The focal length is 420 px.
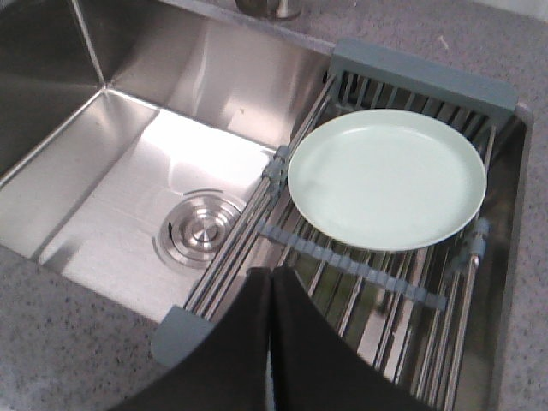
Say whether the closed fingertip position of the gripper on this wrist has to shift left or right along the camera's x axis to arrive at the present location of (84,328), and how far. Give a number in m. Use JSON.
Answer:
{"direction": "left", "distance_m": 0.122}

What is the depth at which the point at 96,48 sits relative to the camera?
632 millimetres

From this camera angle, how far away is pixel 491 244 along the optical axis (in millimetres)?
351

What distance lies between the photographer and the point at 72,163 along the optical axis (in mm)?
604

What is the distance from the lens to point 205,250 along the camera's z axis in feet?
1.770

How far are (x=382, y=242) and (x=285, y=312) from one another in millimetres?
293

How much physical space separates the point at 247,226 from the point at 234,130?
11.82 inches

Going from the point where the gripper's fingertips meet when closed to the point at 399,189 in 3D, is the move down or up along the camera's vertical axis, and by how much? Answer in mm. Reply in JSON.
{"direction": "up", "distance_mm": 32}

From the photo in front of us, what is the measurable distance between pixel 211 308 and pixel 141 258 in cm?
25.2

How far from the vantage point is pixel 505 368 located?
0.893 feet

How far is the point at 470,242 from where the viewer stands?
34.1 centimetres

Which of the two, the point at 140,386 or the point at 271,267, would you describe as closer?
the point at 140,386

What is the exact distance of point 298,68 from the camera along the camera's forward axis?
0.508 m

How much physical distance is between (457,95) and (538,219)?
0.152 m

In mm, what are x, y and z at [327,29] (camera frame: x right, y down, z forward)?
(62, -187, 489)

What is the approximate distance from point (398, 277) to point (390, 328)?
45mm

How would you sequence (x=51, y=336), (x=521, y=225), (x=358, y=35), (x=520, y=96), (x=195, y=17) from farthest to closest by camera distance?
(x=195, y=17) → (x=358, y=35) → (x=520, y=96) → (x=521, y=225) → (x=51, y=336)

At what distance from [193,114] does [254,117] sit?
0.109 m

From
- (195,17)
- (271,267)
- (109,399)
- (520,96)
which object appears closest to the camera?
(109,399)

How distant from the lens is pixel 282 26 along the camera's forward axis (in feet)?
1.596

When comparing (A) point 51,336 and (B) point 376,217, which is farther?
(B) point 376,217

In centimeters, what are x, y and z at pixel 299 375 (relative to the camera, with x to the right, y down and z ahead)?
(0.4, 2.9, 6.7)

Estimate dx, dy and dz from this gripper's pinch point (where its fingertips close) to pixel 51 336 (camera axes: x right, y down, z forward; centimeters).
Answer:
(-14.1, 6.2, 15.1)

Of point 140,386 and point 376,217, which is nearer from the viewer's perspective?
point 140,386

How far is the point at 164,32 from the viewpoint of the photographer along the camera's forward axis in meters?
0.555

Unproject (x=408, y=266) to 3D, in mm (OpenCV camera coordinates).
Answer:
(124, 69, 391)

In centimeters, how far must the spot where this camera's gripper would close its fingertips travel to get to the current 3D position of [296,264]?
28.3
